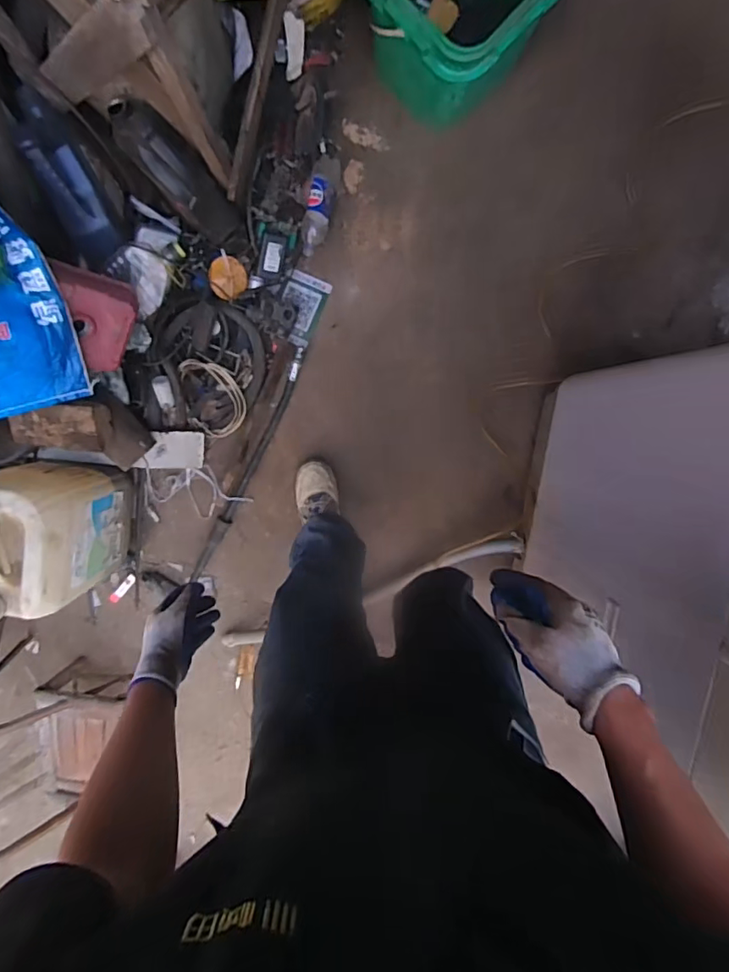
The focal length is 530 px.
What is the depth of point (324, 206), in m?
1.228
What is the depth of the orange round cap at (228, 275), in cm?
126.3
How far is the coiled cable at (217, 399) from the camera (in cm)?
131.2
